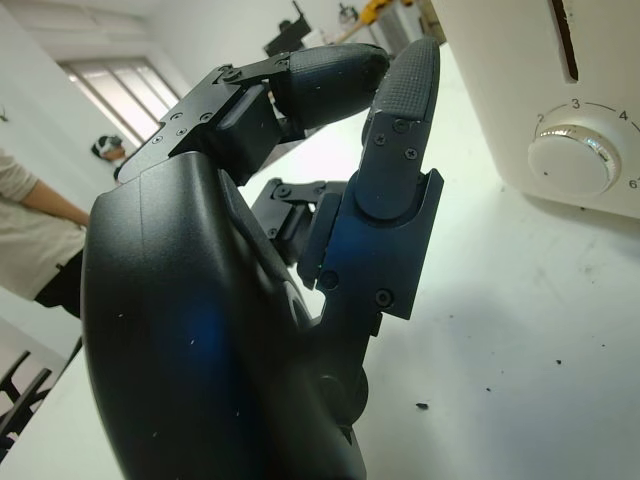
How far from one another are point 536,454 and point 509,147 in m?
0.123

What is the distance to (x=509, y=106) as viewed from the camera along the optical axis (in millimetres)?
123

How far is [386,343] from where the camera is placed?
0.161 m

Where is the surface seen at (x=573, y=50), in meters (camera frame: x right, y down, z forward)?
(0.082, -0.057, 0.090)

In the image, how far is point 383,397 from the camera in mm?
142

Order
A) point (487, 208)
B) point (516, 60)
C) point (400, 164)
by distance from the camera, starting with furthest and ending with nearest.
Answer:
point (487, 208) > point (516, 60) > point (400, 164)

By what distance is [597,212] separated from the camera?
5.43 inches

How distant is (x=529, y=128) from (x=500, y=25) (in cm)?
4.3

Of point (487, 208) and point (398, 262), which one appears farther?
point (487, 208)

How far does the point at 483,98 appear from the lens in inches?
5.20

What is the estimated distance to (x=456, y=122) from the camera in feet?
0.930

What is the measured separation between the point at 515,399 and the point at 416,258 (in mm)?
84

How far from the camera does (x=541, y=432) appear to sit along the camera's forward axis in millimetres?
100

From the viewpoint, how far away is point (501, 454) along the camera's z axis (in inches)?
4.04

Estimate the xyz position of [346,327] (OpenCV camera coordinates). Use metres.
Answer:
(0.009, 0.024, 0.074)

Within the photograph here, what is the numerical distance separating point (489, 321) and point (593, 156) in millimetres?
78

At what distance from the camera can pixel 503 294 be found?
0.463 feet

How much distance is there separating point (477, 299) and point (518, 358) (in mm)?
33

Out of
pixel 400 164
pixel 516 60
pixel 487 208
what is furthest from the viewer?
pixel 487 208

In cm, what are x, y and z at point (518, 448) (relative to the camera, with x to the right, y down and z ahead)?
(7.2, 7.5, 10.1)

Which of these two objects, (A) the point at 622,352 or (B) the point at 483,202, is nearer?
(A) the point at 622,352
